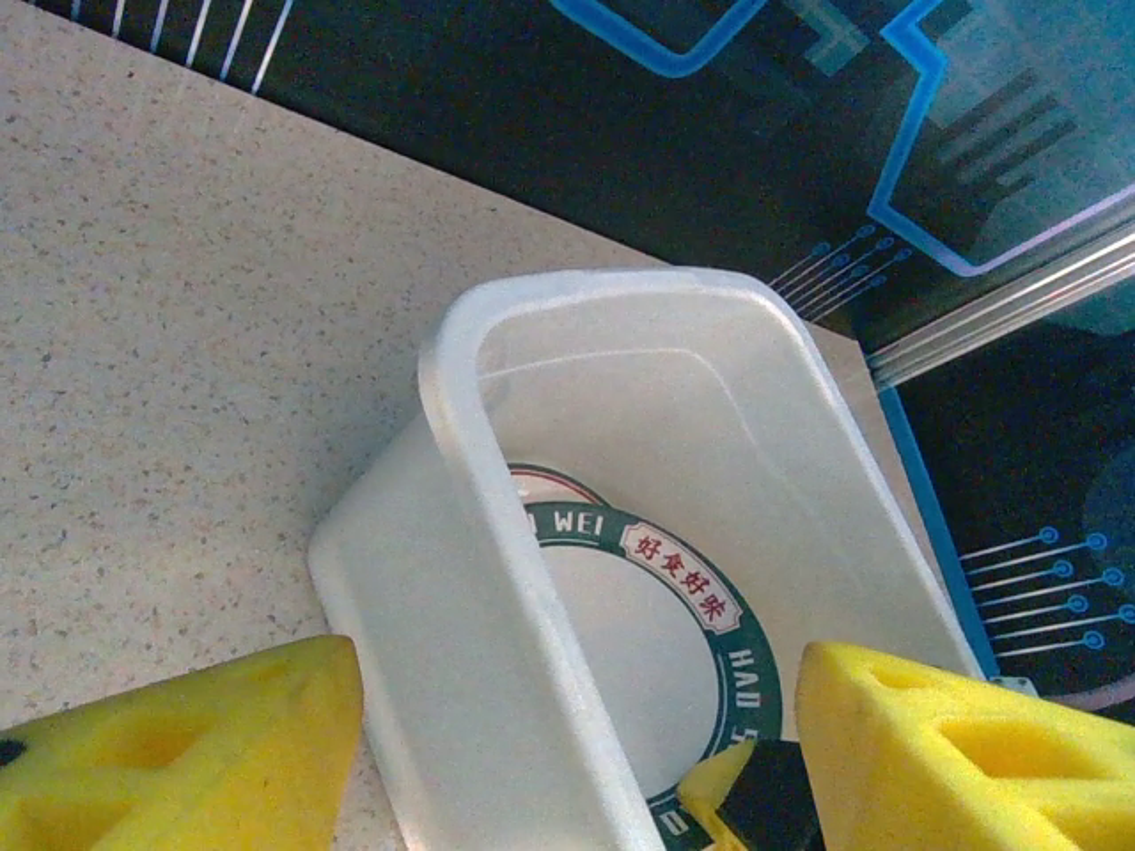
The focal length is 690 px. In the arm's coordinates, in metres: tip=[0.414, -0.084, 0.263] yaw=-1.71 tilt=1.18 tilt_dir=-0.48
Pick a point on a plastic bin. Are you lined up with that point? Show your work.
Plastic bin: at (676, 389)
Spot straight below the gripper: (163, 795)
Offset right in the picture ~ 0.173 m
Offset up in the picture ~ 0.203 m
Picture right, in the arm's axes = (cos(yaw), sin(yaw)) = (cos(-1.71), sin(-1.71)) = (-0.139, -0.990)
Picture up, in the arm's axes = (-sin(yaw), cos(yaw)) = (0.990, -0.139)
Move = offset right * picture right + offset up * picture up = 0.173 * (-0.139, -0.990) + 0.203 * (0.990, -0.139) = (0.177, -0.199) m
New position = tip + move = (0.414, -0.084) + (0.177, -0.199) = (0.591, -0.283) m
Distance to move = sqrt(0.177**2 + (-0.199)**2) = 0.266 m
Lined up (within 0.02 m)? 0.266 >= 0.02, so no
